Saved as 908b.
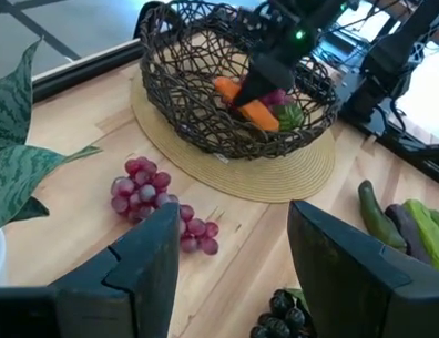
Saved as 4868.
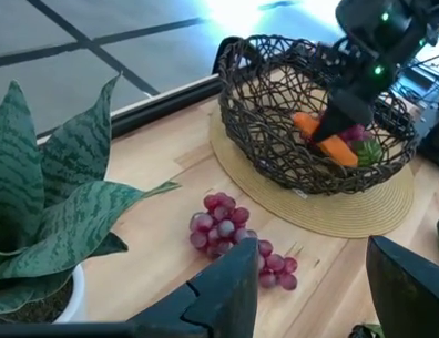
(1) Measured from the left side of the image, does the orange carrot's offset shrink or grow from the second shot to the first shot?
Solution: shrink
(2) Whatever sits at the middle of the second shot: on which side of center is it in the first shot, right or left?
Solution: left
